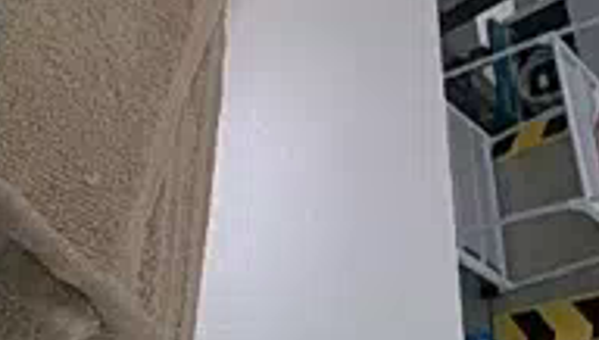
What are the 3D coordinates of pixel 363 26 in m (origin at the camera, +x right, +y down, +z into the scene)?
(0.039, -0.091, 0.434)

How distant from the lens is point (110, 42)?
0.823 ft

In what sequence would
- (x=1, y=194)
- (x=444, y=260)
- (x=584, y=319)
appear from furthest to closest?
(x=584, y=319)
(x=444, y=260)
(x=1, y=194)

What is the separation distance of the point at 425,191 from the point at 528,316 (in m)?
1.818

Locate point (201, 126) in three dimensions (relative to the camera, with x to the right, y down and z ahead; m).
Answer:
(-0.041, -0.018, 0.274)

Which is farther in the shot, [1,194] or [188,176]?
[188,176]

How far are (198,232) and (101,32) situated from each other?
8.4 centimetres

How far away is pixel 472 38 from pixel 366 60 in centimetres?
243.2

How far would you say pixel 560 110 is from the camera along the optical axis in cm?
230.4

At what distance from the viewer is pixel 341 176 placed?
357mm

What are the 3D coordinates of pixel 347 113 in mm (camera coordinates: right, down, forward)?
(26, -32, 383)

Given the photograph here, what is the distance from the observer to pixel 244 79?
1.066 feet

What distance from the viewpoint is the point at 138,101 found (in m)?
0.249

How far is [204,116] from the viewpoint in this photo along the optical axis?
0.910 feet

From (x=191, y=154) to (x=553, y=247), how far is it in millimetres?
2025

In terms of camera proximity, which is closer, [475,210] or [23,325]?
[23,325]

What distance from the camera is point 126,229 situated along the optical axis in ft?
0.744

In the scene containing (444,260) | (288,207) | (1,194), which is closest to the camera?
(1,194)

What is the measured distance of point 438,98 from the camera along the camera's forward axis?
1.553ft

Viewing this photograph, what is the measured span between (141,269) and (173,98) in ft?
0.231

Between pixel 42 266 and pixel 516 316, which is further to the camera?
pixel 516 316

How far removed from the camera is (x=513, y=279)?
214.8 centimetres

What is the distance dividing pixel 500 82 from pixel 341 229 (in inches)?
92.66
